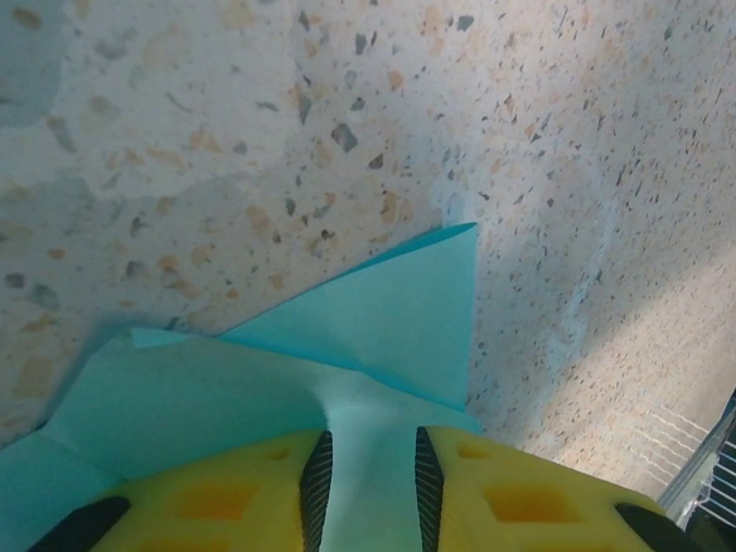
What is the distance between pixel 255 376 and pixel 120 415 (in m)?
0.019

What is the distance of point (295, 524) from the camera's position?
0.068m

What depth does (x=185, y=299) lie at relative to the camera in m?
0.064

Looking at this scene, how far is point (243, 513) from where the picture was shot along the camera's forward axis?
0.199ft

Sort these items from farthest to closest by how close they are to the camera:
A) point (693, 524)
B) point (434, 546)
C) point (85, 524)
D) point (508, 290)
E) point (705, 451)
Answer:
1. point (693, 524)
2. point (705, 451)
3. point (508, 290)
4. point (434, 546)
5. point (85, 524)

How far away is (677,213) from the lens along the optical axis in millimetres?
178

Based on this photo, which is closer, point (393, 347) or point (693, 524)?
point (393, 347)

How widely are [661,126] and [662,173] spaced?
20 mm

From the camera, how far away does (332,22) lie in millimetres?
62

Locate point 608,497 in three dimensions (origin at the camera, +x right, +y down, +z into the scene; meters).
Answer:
(0.031, 0.028, 0.063)

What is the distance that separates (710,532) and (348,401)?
741 mm

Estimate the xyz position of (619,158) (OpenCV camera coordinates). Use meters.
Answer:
(0.067, -0.032, 0.130)

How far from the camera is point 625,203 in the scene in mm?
144

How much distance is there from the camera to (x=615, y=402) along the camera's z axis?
22.1 cm

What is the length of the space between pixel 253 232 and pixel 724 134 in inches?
7.52

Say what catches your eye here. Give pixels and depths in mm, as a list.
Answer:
- paper (388, 324): 90 mm

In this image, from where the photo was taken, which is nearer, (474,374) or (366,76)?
(366,76)

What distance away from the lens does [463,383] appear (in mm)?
117
